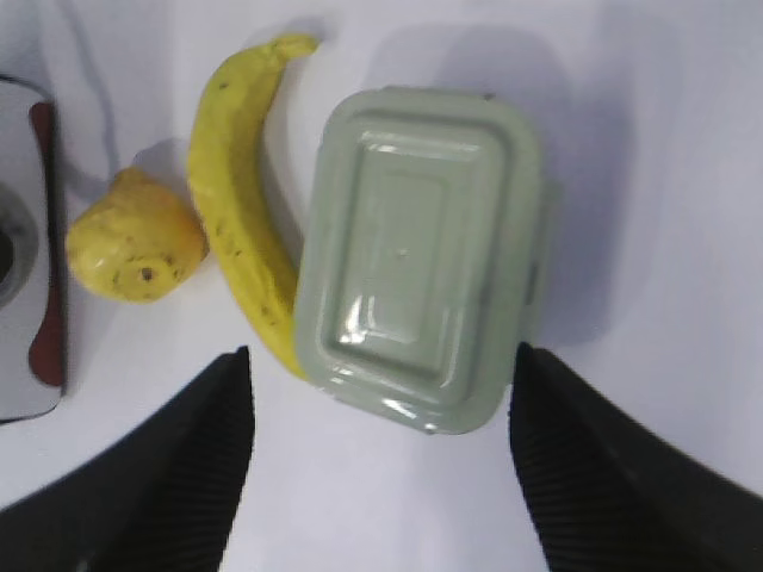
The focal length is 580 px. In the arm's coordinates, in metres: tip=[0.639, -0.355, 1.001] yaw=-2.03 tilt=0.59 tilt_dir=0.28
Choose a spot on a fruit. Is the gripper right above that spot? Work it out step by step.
Fruit: pixel (138, 241)
Where the gripper would land: (497, 327)
Gap right in the image ≈ -0.198 m
Gap up in the image ≈ 0.038 m
Image right, in the arm's axes = (cos(yaw), sin(yaw)) = (cos(-2.03), sin(-2.03)) = (-0.443, -0.896)
Image up, in the arm's axes = (-sin(yaw), cos(yaw)) = (0.896, -0.443)
Move = gap right * image right + gap up * image up = -0.198 * (-0.443, -0.896) + 0.038 * (0.896, -0.443) = (0.122, 0.161) m
Target = tip + move = (0.639, -0.355) + (0.122, 0.161) = (0.761, -0.194) m
Length of the move = sqrt(0.122^2 + 0.161^2) = 0.202 m
Lined up (within 0.02 m)? 0.202 >= 0.02, so no
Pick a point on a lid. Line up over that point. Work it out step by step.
Lid: pixel (420, 259)
Where the gripper would land: (497, 327)
Gap right in the image ≈ -0.033 m
Gap up in the image ≈ 0.027 m
Image right, in the arm's axes = (cos(yaw), sin(yaw)) = (cos(-2.03), sin(-2.03)) = (-0.443, -0.896)
Image up, in the arm's axes = (-sin(yaw), cos(yaw)) = (0.896, -0.443)
Move = gap right * image right + gap up * image up = -0.033 * (-0.443, -0.896) + 0.027 * (0.896, -0.443) = (0.039, 0.018) m
Target = tip + move = (0.639, -0.355) + (0.039, 0.018) = (0.678, -0.337) m
Length of the move = sqrt(0.039^2 + 0.018^2) = 0.043 m
Lined up to begin with (within 0.02 m)? 0.043 >= 0.02, so no
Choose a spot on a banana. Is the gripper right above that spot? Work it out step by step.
Banana: pixel (236, 98)
Where the gripper would land: (497, 327)
Gap right in the image ≈ -0.150 m
Gap up in the image ≈ 0.116 m
Image right, in the arm's axes = (cos(yaw), sin(yaw)) = (cos(-2.03), sin(-2.03)) = (-0.443, -0.896)
Image up, in the arm's axes = (-sin(yaw), cos(yaw)) = (0.896, -0.443)
Move = gap right * image right + gap up * image up = -0.150 * (-0.443, -0.896) + 0.116 * (0.896, -0.443) = (0.170, 0.083) m
Target = tip + move = (0.639, -0.355) + (0.170, 0.083) = (0.809, -0.272) m
Length of the move = sqrt(0.170^2 + 0.083^2) = 0.189 m
Lined up (within 0.02 m)? 0.189 >= 0.02, so no
